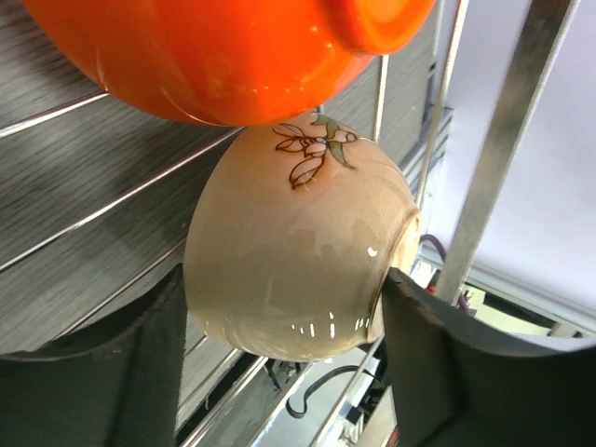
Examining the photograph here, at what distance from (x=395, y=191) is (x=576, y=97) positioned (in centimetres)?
39.2

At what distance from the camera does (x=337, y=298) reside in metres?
0.121

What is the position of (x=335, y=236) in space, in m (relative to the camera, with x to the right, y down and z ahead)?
(0.012, 0.003, 0.120)

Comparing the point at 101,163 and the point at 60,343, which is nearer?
the point at 60,343

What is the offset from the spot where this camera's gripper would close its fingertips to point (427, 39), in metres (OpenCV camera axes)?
(0.120, -0.187, 0.179)

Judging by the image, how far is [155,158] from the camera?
14.4 cm

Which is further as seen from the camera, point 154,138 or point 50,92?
point 154,138

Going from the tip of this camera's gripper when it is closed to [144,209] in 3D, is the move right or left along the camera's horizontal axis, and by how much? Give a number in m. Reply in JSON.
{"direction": "left", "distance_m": 0.060}

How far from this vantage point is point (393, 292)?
0.124 metres

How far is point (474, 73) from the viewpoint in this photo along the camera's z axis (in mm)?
442

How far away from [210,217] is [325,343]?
59mm

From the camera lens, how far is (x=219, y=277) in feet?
0.407

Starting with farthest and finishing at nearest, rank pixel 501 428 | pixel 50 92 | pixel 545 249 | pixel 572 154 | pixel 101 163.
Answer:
1. pixel 545 249
2. pixel 572 154
3. pixel 101 163
4. pixel 50 92
5. pixel 501 428

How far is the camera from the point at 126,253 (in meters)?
0.150

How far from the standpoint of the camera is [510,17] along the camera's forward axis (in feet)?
1.252

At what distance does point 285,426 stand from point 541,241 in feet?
1.473

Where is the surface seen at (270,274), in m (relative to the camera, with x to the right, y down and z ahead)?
(-0.009, 0.016, 0.120)

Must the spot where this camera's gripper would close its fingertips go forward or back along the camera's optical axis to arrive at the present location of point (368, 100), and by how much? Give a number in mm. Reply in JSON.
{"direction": "forward", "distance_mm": 127}

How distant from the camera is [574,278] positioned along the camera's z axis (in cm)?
55.0

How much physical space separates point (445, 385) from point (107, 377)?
7.4 centimetres

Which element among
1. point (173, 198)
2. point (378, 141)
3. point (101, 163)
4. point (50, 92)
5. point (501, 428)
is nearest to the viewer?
point (501, 428)

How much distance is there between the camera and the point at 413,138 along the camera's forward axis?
0.404m

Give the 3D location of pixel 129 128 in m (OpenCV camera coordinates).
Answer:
(-0.060, -0.035, 0.130)

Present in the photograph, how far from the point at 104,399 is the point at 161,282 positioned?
5.1 centimetres

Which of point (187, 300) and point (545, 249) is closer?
point (187, 300)

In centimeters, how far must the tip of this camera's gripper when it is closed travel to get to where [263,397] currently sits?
22.7

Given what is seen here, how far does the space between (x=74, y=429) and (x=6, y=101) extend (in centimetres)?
8.7
